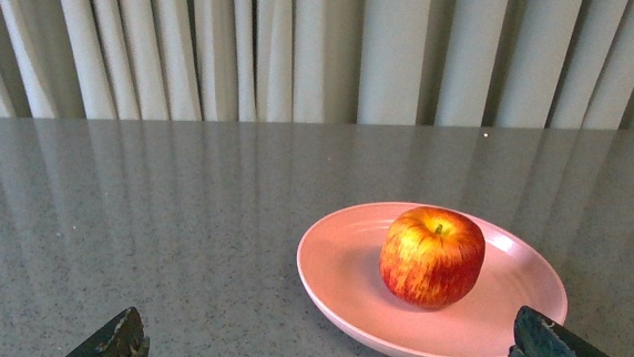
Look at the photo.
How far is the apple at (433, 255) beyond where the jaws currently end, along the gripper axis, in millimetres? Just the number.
163
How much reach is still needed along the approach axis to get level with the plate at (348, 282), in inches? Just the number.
8.0
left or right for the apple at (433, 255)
right
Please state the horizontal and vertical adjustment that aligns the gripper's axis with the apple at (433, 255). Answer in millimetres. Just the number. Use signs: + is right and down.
92, 96
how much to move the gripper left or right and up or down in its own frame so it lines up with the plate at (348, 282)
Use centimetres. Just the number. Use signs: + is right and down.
4.5, 14.9
